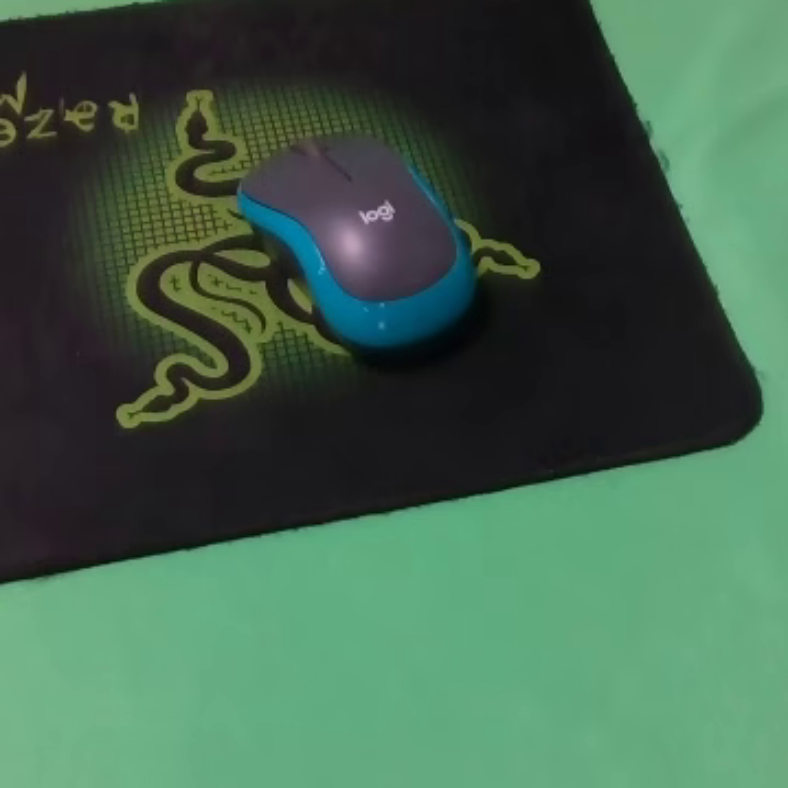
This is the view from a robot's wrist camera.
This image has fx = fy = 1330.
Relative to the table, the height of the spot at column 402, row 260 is 3.3cm.
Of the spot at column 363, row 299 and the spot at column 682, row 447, the spot at column 682, row 447 is lower.
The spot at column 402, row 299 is 2.7cm above the table.
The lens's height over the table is 35.0cm.
